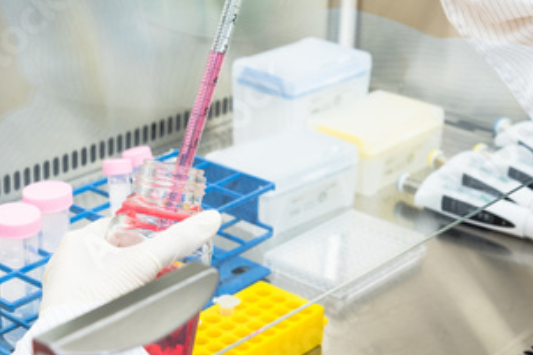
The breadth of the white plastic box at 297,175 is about 10.3 centimeters.
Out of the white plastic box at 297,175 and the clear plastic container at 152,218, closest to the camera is the clear plastic container.
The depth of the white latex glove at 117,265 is 83.2 centimeters.
